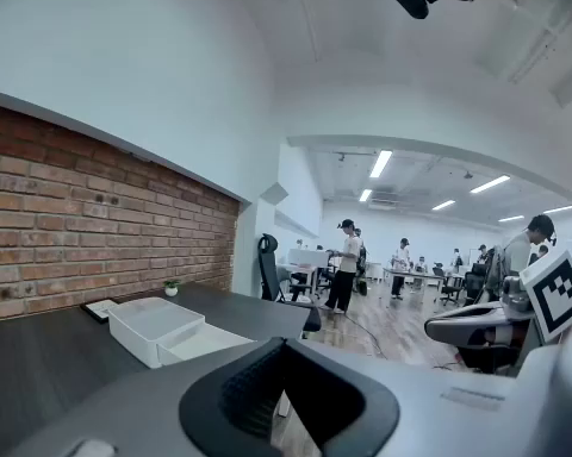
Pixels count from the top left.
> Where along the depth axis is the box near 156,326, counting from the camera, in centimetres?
35.3 cm
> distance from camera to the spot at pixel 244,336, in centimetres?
52.6 cm
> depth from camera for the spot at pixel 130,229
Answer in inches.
26.8 in
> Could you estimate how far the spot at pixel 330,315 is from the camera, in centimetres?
257.1 cm
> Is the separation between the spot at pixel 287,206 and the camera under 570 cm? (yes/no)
yes
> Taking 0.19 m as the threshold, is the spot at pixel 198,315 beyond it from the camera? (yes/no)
yes
